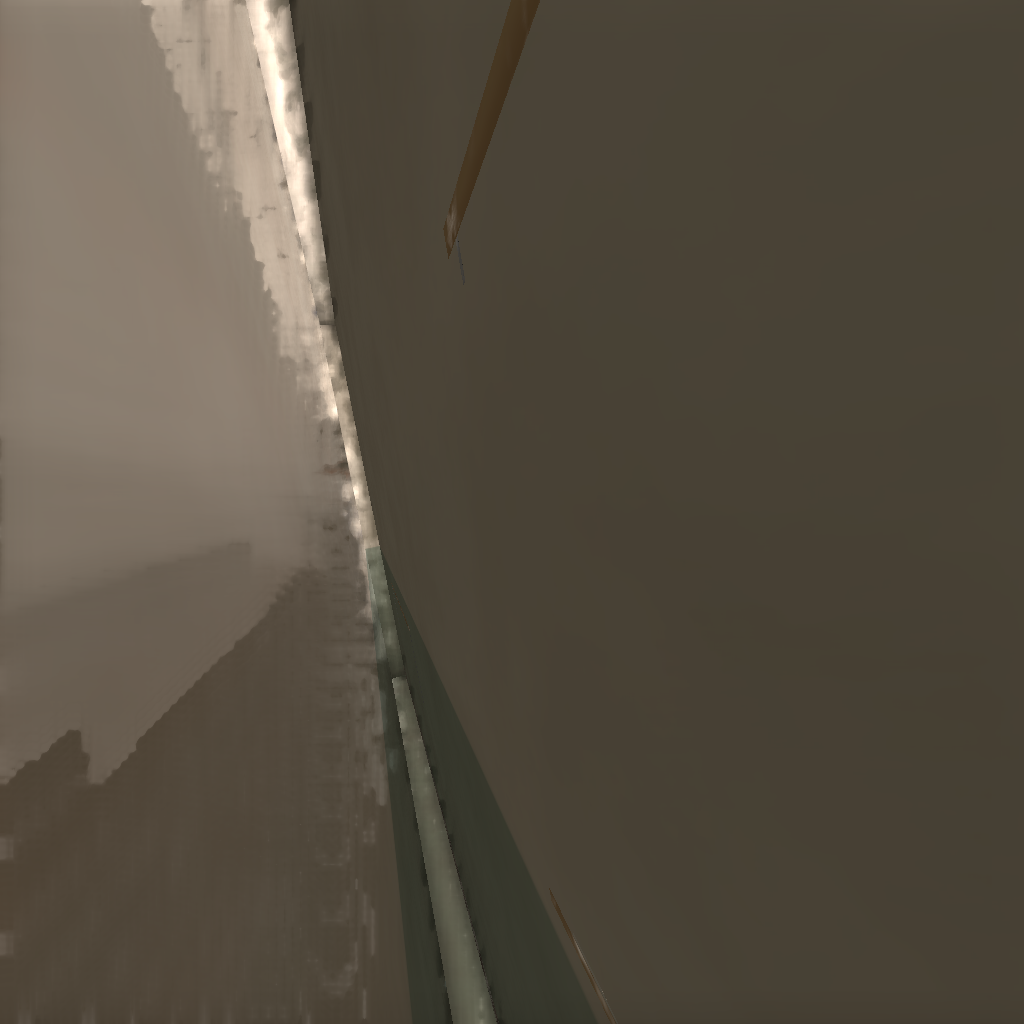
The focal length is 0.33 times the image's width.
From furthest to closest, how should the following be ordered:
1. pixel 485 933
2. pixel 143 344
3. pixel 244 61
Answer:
pixel 485 933, pixel 244 61, pixel 143 344

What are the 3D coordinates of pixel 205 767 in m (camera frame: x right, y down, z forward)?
(-0.048, 0.040, 0.061)

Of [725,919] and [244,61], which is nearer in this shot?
[725,919]

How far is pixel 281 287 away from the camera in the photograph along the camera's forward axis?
1.175 ft

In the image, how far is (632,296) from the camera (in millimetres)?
94

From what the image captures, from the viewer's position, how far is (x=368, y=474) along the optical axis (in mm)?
2152

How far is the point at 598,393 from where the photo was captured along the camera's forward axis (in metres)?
0.113

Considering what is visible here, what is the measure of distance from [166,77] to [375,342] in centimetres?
53.6

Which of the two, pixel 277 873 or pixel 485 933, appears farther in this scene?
pixel 485 933

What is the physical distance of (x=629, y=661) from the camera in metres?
0.125

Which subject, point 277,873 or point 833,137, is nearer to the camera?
point 833,137

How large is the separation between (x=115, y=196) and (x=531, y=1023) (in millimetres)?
762

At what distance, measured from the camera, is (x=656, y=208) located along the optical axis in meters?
0.083

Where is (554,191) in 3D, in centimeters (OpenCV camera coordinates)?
(1.3, -9.5, 11.5)

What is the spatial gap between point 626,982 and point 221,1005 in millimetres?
211

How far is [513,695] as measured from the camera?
259mm

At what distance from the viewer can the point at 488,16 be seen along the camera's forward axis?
0.130m

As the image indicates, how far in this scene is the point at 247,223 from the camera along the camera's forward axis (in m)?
0.225

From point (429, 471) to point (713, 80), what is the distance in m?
0.347

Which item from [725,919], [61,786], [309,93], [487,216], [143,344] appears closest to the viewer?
[61,786]

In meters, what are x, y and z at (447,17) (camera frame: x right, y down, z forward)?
(-0.027, -0.204, 0.159)

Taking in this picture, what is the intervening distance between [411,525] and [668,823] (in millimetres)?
563

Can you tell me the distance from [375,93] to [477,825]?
2.747 ft
